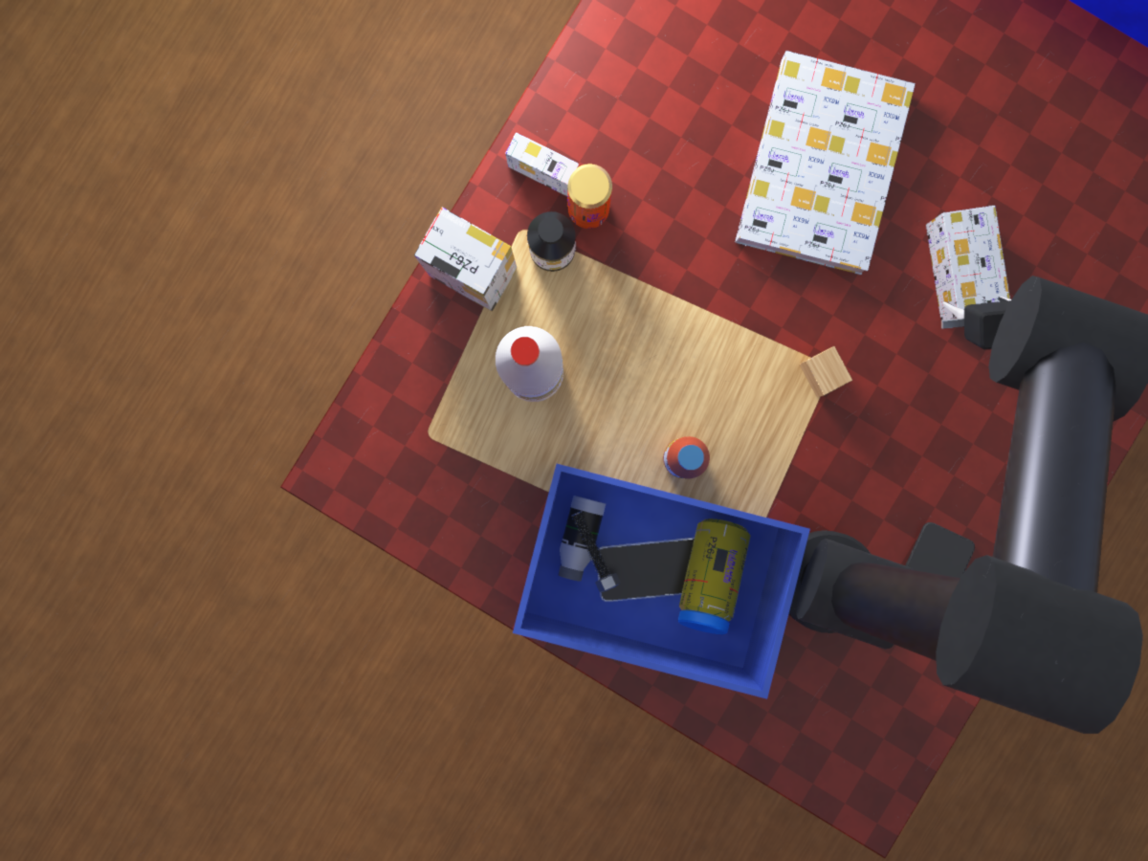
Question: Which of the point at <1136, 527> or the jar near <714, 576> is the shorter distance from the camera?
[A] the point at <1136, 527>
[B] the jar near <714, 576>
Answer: [B] the jar near <714, 576>

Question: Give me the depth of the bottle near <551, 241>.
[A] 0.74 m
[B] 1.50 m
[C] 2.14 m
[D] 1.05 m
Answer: [B] 1.50 m

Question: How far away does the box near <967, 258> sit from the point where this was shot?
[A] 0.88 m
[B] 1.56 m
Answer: [B] 1.56 m

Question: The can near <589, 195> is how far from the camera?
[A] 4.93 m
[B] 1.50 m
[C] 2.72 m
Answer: [B] 1.50 m

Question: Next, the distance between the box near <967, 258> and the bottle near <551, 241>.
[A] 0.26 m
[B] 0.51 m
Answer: [B] 0.51 m

